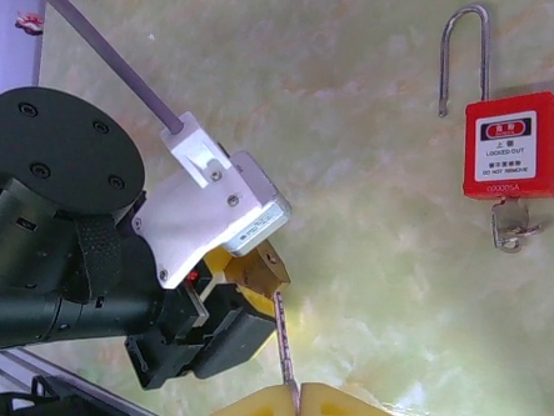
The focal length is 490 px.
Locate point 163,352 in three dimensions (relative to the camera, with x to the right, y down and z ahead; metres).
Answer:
(-0.061, 0.077, 0.259)

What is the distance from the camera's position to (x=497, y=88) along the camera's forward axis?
0.245 meters

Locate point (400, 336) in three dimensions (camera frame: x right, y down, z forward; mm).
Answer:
(69, 72, 269)

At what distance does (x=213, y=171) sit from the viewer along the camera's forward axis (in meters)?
0.222

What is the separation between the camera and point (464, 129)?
0.836ft

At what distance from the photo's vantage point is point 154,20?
0.493 m

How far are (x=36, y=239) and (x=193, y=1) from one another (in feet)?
1.125

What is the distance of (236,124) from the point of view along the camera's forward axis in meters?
0.387

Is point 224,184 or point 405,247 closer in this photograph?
point 224,184

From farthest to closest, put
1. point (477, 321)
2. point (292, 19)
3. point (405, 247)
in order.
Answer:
point (292, 19) → point (405, 247) → point (477, 321)

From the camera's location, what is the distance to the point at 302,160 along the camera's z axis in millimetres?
334

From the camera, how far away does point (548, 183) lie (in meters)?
0.205

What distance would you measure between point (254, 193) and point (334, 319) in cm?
12.0

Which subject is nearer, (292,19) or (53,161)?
(53,161)

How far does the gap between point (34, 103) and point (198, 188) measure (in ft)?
0.261

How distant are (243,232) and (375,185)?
10.0 cm

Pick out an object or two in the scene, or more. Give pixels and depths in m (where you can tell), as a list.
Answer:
- thin key (285, 344)
- small key (512, 224): 0.231 m
- brass padlock (259, 270): 0.304 m

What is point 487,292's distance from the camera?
0.238 m
